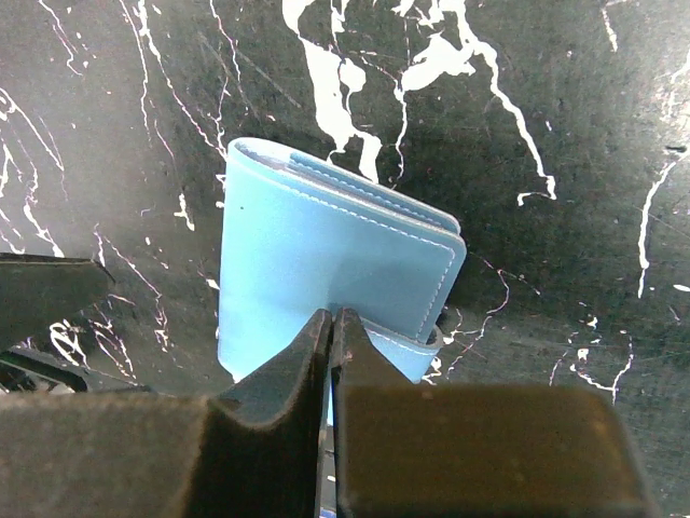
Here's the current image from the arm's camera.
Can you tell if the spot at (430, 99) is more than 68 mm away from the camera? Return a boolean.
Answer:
true
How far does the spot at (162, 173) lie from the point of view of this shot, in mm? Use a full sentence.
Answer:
The depth of the spot at (162, 173) is 179 mm.
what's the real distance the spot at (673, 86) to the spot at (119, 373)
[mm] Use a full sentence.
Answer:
A straight line from the spot at (673, 86) to the spot at (119, 373) would be 304 mm long.
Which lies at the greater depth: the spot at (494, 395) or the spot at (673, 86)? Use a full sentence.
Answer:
Checking the spot at (494, 395) against the spot at (673, 86), the farther from the camera turns out to be the spot at (673, 86).
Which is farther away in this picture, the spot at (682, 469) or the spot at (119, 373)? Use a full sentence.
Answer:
Depth comparison of the spot at (682, 469) and the spot at (119, 373): the farther is the spot at (119, 373).
